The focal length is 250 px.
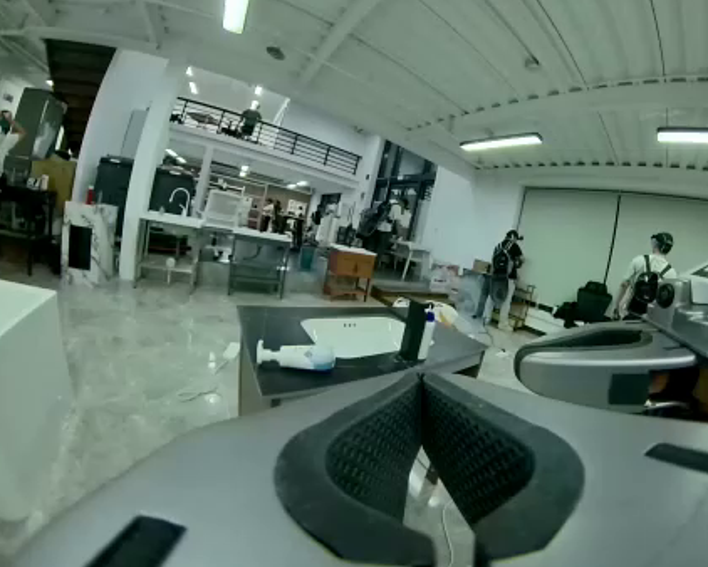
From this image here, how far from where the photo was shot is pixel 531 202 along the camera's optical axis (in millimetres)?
4064

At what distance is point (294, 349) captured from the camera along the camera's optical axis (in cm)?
63.0

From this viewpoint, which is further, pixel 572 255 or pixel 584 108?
pixel 572 255

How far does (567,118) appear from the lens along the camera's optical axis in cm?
200.0

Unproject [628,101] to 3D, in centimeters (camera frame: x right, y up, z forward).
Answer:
(245.1, 167.9, 109.8)

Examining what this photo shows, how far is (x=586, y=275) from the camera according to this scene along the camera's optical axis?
3.22m

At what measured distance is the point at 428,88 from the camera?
2547mm

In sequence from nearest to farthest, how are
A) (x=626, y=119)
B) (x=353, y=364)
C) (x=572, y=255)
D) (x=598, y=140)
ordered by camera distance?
(x=353, y=364) < (x=626, y=119) < (x=598, y=140) < (x=572, y=255)

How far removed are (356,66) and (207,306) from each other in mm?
3272

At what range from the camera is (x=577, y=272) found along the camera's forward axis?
333.7cm

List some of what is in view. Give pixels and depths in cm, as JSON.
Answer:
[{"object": "bottle", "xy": [294, 356], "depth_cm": 62.0}]

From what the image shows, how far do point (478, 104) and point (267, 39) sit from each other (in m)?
2.76

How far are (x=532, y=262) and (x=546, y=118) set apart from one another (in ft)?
9.00

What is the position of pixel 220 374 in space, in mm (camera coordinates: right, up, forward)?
(-963, -653, 1778)

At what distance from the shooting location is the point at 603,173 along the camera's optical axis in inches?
106.36

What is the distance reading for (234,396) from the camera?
1600mm

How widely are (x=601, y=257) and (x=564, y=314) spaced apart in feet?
4.05

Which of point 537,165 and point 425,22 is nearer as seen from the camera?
point 425,22
